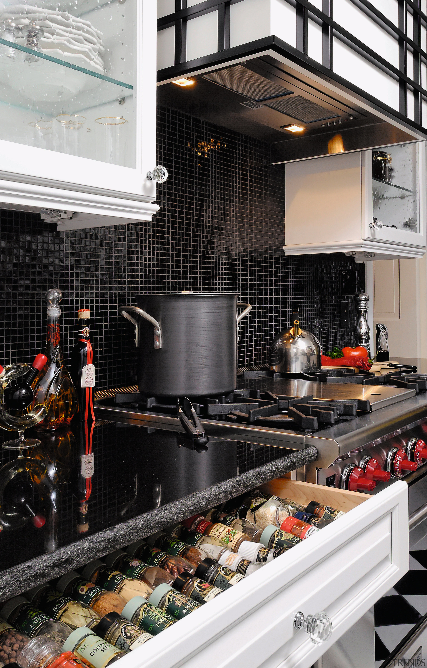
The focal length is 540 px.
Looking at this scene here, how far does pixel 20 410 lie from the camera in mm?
1108

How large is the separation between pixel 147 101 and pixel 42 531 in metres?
0.92

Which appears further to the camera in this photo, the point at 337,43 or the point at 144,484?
the point at 337,43

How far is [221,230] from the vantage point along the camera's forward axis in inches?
79.4

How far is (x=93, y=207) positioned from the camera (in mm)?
1096

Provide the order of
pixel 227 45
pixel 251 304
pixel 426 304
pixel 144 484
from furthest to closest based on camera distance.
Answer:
pixel 426 304 → pixel 251 304 → pixel 227 45 → pixel 144 484

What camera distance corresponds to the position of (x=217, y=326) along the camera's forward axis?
1367 mm

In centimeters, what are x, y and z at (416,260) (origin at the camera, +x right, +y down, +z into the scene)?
(131, -47, 349)

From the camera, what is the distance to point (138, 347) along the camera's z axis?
1417 millimetres

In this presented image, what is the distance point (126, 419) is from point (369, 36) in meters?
1.43

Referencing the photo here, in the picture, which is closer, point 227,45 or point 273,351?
point 227,45

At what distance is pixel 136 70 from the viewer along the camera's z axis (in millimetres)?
1188

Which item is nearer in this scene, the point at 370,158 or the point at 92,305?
the point at 92,305

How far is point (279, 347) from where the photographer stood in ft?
6.61

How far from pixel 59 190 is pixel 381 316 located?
2926mm

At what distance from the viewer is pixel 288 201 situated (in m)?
2.38

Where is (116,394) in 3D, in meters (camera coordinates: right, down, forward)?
(-0.26, 0.16, 1.45)

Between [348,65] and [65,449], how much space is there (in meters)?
1.33

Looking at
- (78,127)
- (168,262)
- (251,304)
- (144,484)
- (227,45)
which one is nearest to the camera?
(144,484)

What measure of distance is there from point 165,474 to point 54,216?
2.08 feet

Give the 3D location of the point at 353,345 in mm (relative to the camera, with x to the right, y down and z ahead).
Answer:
(761, 61, 2934)

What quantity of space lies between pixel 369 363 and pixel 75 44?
169 centimetres

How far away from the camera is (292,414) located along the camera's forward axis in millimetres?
1249
